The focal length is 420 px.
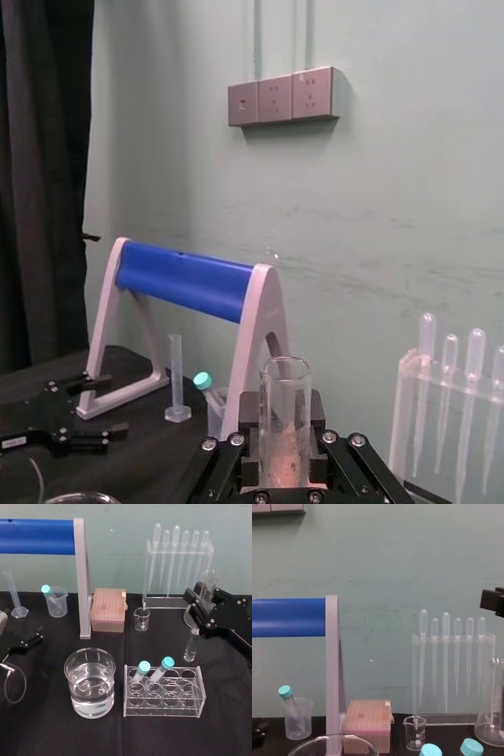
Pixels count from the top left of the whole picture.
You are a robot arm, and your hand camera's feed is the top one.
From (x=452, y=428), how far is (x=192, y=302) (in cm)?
50.4

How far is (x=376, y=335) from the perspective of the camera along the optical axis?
2.607 ft

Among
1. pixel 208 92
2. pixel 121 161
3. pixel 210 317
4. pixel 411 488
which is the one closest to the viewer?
pixel 411 488

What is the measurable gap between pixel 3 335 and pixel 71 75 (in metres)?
0.694

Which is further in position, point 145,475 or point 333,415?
point 333,415

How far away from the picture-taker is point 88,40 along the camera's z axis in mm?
1147

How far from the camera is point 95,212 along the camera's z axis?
1408mm

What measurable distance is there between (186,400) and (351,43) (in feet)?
2.292

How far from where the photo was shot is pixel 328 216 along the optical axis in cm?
83.1

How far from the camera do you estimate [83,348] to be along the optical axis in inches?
39.65

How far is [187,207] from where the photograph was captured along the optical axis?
110.5 centimetres

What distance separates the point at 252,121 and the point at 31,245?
0.548 meters

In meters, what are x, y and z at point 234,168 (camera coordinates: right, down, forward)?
(-0.041, -0.196, 0.978)

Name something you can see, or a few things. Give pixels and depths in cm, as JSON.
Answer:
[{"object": "test tube", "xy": [285, 405], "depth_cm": 14.0}]

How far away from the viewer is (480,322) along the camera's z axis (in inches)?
26.44

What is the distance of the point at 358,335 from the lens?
0.820 metres

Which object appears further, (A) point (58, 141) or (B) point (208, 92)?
(B) point (208, 92)

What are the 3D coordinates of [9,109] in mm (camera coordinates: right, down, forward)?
(-509, -300, 871)
